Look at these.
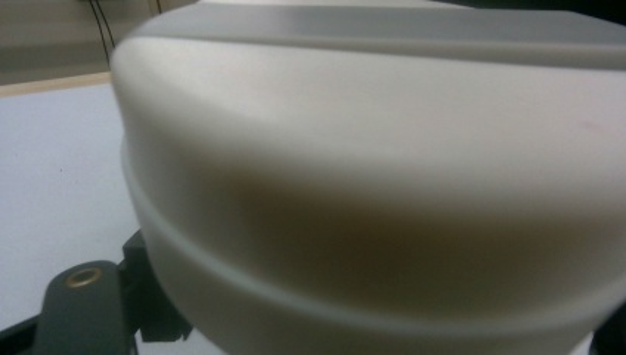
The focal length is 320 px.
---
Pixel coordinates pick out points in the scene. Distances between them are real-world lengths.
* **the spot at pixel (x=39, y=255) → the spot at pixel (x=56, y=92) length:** 20.4 cm
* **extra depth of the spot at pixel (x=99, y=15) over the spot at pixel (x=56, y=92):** 82.0 cm
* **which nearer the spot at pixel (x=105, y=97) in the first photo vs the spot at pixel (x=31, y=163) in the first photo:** The spot at pixel (x=31, y=163) in the first photo
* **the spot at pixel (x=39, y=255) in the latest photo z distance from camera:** 15.3 cm
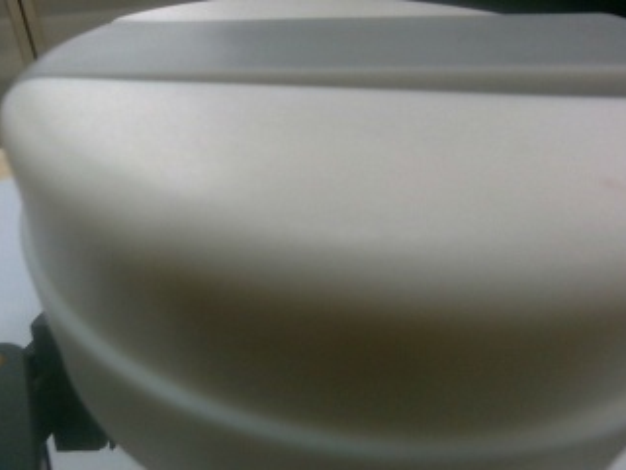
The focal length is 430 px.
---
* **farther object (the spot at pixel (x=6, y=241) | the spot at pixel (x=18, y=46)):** The spot at pixel (x=18, y=46)
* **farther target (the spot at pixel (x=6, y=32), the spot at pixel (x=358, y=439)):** The spot at pixel (x=6, y=32)
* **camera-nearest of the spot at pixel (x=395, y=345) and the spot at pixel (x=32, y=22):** The spot at pixel (x=395, y=345)
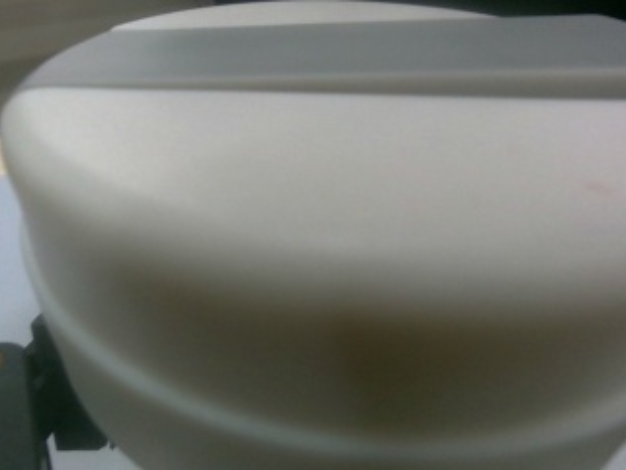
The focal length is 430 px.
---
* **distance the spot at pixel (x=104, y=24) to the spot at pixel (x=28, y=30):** 22.3 cm
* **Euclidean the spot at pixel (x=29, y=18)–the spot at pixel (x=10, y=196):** 120.5 cm
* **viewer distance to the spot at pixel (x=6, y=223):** 19.6 cm
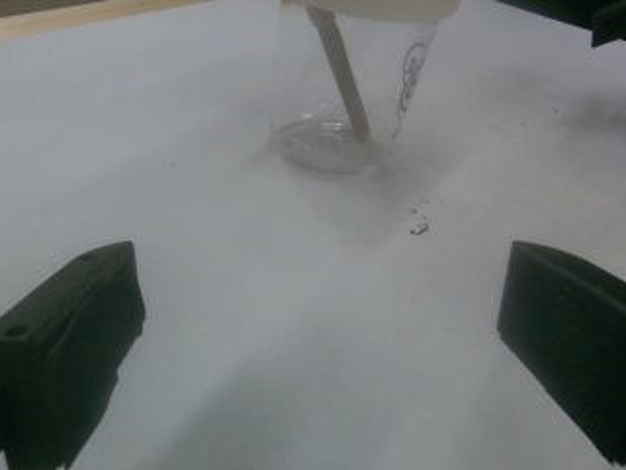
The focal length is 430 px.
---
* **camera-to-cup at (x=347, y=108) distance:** 20.1 cm
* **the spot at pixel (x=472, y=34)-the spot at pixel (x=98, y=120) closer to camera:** The spot at pixel (x=98, y=120)
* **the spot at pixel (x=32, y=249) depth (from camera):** 16.6 cm
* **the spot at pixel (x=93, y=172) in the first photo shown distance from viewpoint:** 20.3 cm
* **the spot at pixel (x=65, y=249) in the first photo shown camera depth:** 15.6 cm
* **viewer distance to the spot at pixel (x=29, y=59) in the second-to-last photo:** 113.1 cm
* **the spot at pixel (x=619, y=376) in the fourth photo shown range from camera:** 6.9 cm
